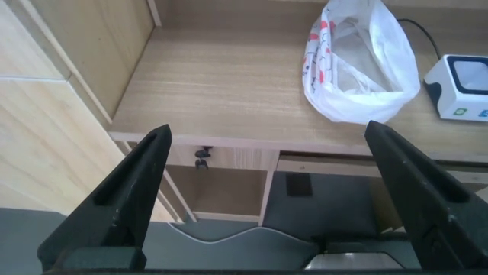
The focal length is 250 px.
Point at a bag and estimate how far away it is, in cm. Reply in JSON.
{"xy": [358, 65], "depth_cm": 53.9}
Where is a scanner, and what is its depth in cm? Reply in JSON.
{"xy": [461, 77], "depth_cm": 45.4}
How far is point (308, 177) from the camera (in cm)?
118.9
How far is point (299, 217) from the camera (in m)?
1.084
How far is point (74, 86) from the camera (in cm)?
38.1
